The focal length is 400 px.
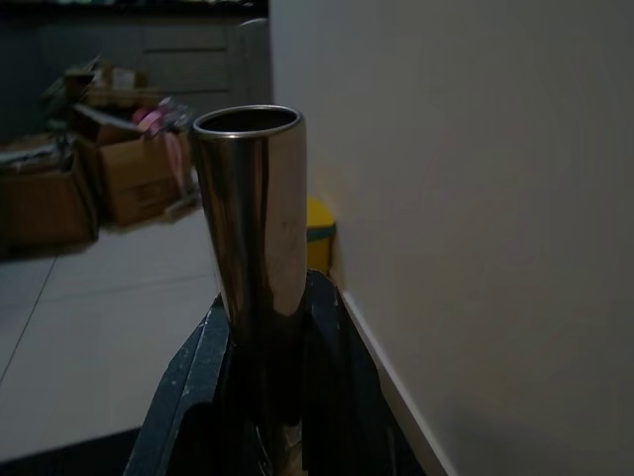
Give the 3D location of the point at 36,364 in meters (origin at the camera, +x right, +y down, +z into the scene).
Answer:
(-0.631, 0.300, 0.889)

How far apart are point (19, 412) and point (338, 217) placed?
2.620 feet

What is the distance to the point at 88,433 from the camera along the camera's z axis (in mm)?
797

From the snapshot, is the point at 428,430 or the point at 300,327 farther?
the point at 428,430

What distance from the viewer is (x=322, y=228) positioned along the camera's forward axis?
38.30 inches

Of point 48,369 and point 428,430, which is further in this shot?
point 48,369

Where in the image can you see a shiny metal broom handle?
(253, 212)

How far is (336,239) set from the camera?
101.4cm

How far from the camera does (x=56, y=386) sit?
2.802 feet

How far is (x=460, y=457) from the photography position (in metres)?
0.630

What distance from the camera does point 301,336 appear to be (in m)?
0.074

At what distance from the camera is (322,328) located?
73 millimetres

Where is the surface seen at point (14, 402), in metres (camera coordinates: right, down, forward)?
(-0.636, 0.359, 0.833)

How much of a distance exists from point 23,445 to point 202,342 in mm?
994

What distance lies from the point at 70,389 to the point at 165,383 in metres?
0.980

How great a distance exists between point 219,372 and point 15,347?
1.126m

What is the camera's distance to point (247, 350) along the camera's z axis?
0.239 feet
